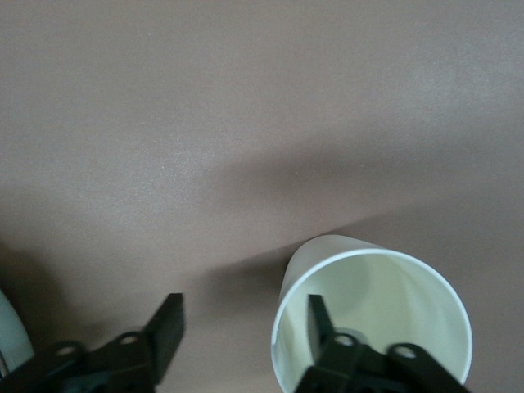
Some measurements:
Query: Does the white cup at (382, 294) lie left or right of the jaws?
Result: right
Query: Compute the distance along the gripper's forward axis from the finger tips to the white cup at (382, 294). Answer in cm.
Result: 3.5
